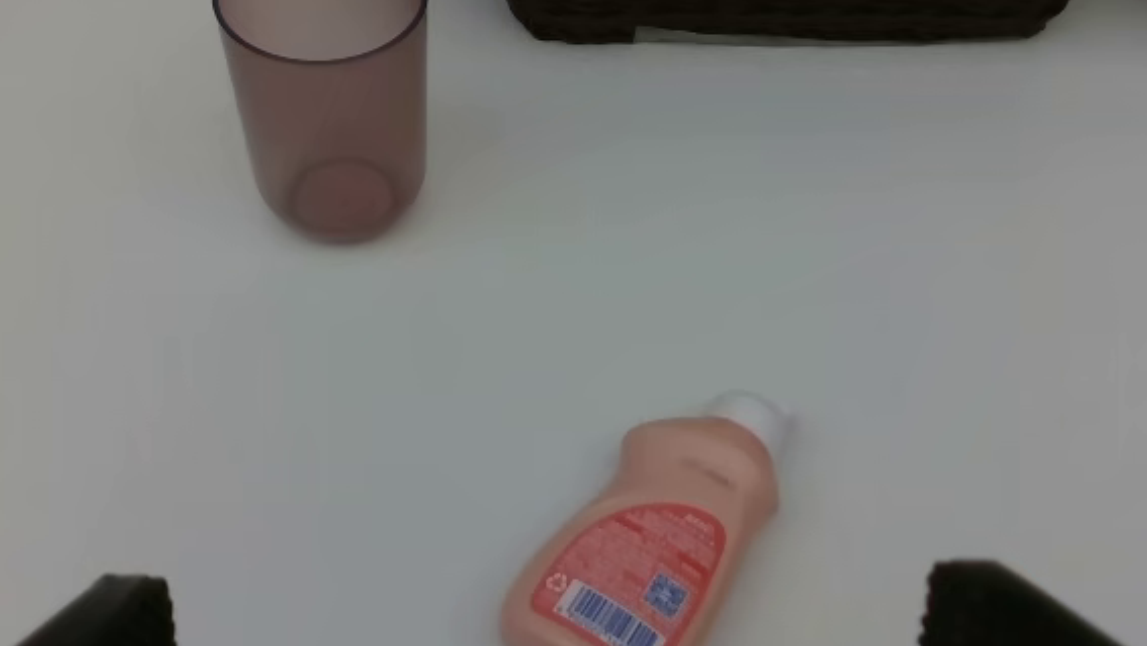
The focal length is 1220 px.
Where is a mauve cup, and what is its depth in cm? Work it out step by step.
Location: (320, 7)
Edge pixels: (233, 83), (425, 83)
Apparent size = 425 - 233 = 192 px
True size ≈ 6.4 cm
Distance = focal length · true size / apparent size = 1220 · 6.4 / 192 = 40.7 cm
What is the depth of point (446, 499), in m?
0.41
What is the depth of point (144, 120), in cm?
49.5
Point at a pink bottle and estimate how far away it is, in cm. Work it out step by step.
Location: (611, 610)
Edge pixels: (594, 500), (727, 589)
Apparent size = √((727 - 594)² + (589 - 500)²) = 160 px
True size ≈ 4.7 cm
Distance = focal length · true size / apparent size = 1220 · 4.7 / 160 = 35.8 cm
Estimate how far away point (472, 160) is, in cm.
49.4
